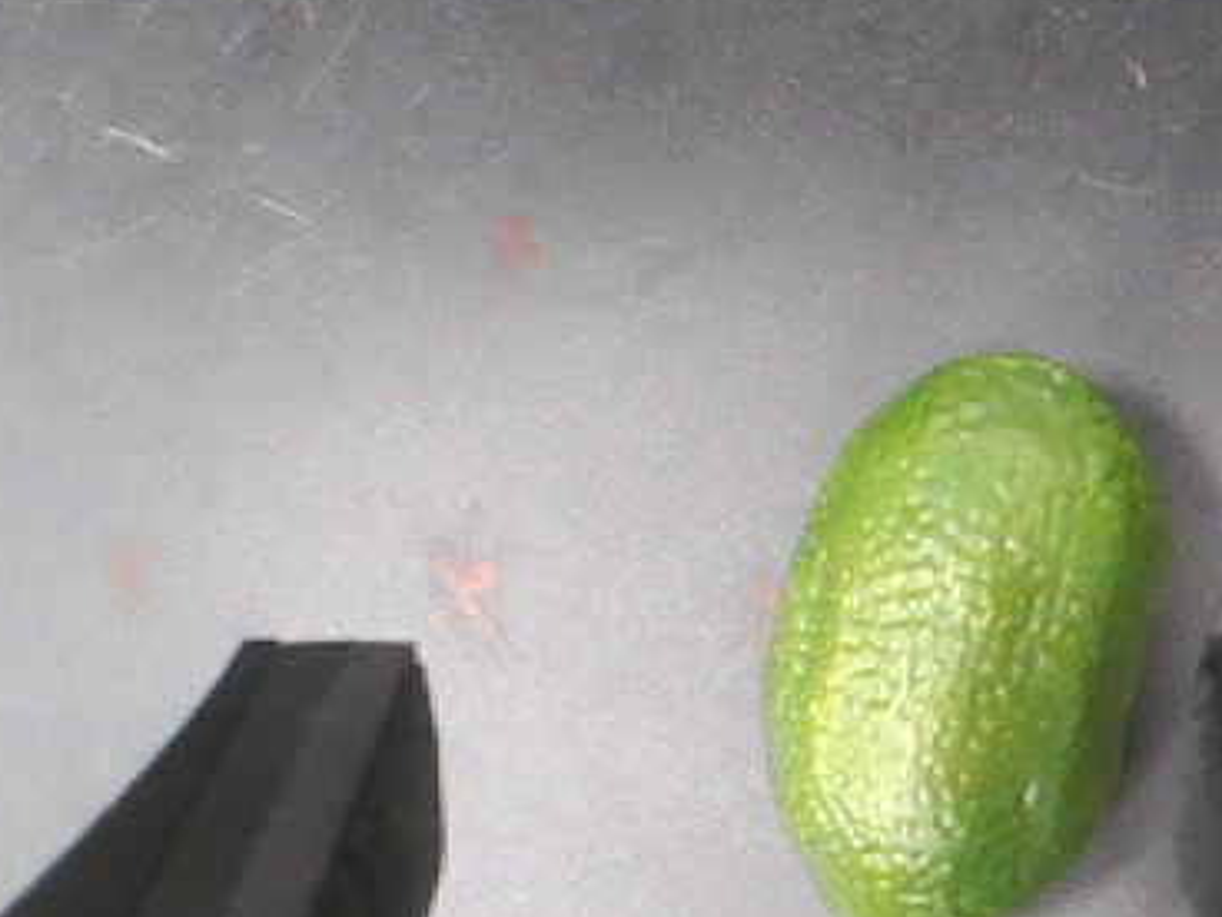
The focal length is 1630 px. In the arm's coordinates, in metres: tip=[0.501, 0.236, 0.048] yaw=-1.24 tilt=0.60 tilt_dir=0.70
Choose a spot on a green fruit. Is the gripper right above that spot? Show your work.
Green fruit: pixel (967, 609)
Where the gripper would land: (956, 686)
Error right in the picture ≈ 0.002 m
Error up in the picture ≈ 0.010 m
Picture right, in the arm's axes = (cos(yaw), sin(yaw)) = (cos(-1.24), sin(-1.24)) = (0.325, -0.946)
Picture up, in the arm's axes = (-sin(yaw), cos(yaw)) = (0.946, 0.325)
Move = error right * picture right + error up * picture up = 0.002 * (0.325, -0.946) + 0.010 * (0.946, 0.325) = (0.010, 0.001) m
New position = tip + move = (0.501, 0.236) + (0.010, 0.001) = (0.511, 0.237) m
Length of the move = sqrt(0.010^2 + 0.001^2) = 0.010 m
Lined up (within 0.02 m)? 0.010 < 0.02, so yes
